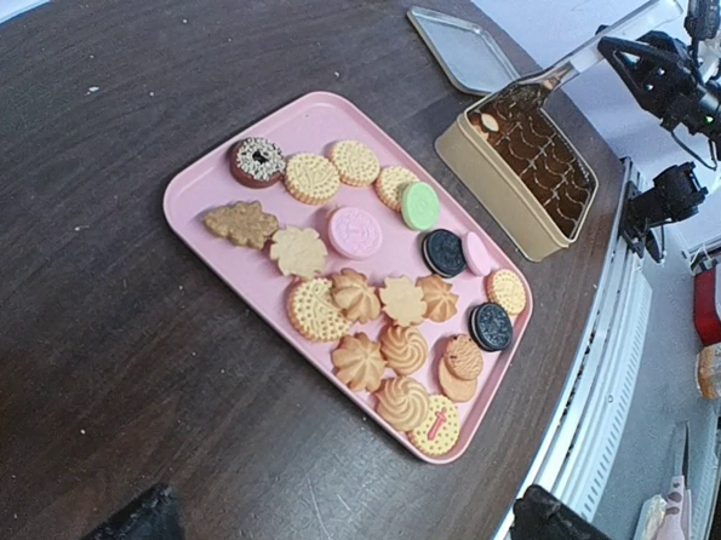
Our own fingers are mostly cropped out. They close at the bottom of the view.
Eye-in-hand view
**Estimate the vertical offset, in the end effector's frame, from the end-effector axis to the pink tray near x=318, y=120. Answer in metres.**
Up by 0.096 m

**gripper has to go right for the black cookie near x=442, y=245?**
Yes

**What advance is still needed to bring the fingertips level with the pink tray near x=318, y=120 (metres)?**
0.337 m

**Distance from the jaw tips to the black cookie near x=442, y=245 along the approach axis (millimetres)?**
285 mm

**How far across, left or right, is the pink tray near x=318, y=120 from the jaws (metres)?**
Left by 0.029 m

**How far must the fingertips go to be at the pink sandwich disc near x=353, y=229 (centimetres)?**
24.5 cm

